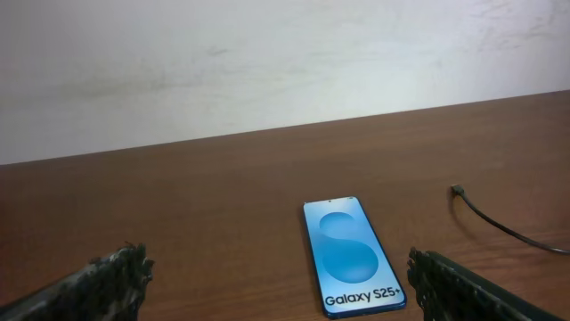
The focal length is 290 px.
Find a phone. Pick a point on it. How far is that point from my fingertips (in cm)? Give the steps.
Where the fingertips would meet: pixel (282, 263), depth ≈ 9.5 cm
Phone: pixel (361, 290), depth ≈ 26.9 cm
Ahead = object depth - fingertip depth = 26.9 - 9.5 = 17.4 cm
Right of the fingertips ≈ 7.1 cm
Down from the fingertips ≈ 8.7 cm
Distance = sqrt(ahead^2 + right^2 + down^2) = sqrt(17.4^2 + 7.1^2 + 8.7^2) = 20.7 cm
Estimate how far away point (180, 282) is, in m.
0.31
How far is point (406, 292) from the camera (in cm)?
27.0
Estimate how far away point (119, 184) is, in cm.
49.5
